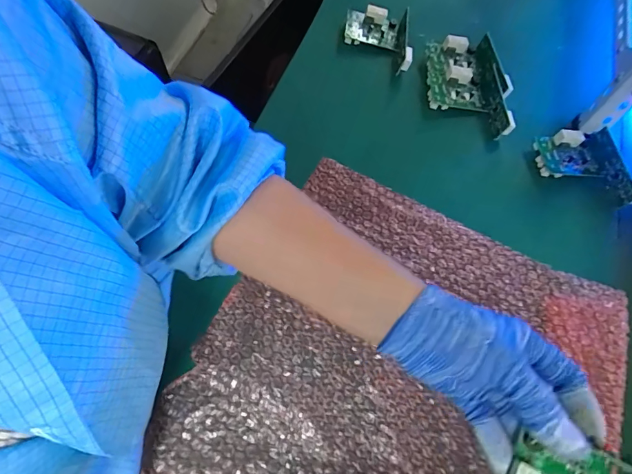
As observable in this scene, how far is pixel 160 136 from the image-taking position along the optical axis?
248 mm

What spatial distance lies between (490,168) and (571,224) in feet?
0.40

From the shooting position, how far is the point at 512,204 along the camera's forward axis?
0.52m

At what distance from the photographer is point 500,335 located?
251 mm

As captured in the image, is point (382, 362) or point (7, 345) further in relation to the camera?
point (382, 362)

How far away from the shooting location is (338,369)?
15.59 inches

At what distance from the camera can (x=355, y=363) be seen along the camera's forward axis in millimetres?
397

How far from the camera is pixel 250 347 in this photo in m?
0.40

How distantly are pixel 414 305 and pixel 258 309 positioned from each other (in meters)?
0.20

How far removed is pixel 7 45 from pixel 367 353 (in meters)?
0.35

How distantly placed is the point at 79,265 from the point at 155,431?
0.771ft

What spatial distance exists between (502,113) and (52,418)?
527 millimetres

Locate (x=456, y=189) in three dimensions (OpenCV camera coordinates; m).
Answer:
(0.189, -0.064, 0.545)

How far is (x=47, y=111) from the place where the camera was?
6.88 inches

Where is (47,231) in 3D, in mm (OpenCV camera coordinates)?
(-118, -2, 178)

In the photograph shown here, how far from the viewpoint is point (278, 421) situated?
1.228 feet

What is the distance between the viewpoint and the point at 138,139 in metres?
0.23

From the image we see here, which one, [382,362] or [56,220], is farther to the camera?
[382,362]

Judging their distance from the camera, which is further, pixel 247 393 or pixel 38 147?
pixel 247 393

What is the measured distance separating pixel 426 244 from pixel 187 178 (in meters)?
0.28

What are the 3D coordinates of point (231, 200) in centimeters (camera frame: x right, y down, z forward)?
(-5.6, -2.4, 26.7)

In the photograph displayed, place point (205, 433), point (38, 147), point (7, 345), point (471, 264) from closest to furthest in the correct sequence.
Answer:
point (7, 345) → point (38, 147) → point (205, 433) → point (471, 264)

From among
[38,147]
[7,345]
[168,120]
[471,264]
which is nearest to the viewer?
[7,345]
